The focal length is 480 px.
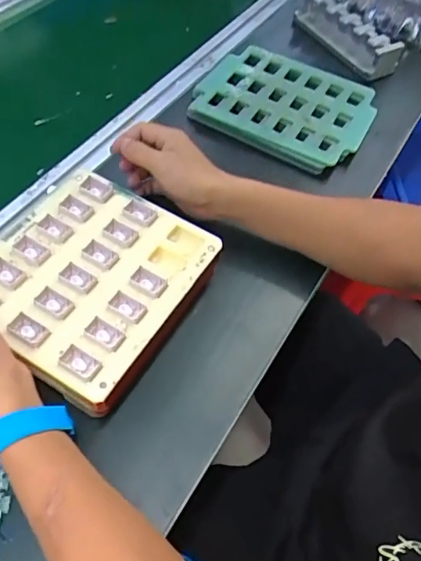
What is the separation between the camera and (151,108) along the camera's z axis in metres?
0.651

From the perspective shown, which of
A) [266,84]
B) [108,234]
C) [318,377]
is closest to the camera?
[108,234]

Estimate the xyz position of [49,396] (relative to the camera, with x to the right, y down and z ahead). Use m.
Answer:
(-0.139, 0.100, 0.414)

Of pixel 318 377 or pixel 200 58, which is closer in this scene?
pixel 318 377

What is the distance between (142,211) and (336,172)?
274mm

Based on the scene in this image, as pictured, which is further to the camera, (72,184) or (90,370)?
(72,184)

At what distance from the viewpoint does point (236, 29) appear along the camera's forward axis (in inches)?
30.76

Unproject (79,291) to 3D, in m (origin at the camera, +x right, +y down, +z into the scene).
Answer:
(-0.116, 0.009, 0.425)

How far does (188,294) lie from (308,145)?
291 mm

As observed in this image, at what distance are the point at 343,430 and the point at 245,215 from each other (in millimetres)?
242

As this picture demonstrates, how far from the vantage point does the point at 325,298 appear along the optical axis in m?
0.614

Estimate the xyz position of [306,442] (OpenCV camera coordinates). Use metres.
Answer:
(0.100, 0.170, 0.503)

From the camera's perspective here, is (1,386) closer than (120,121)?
Yes

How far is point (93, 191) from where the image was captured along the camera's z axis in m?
0.498

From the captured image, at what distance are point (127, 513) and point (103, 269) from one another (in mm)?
209

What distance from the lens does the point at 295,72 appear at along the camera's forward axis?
69.9 centimetres

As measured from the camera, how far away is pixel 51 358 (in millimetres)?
392

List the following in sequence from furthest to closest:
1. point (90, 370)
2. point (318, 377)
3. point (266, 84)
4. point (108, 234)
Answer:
point (266, 84)
point (318, 377)
point (108, 234)
point (90, 370)

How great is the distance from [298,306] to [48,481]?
11.59 inches

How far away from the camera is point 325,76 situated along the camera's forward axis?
0.702 meters

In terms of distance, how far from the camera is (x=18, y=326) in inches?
15.99

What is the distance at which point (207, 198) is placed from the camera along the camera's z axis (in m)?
0.495

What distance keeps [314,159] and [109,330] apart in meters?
0.351
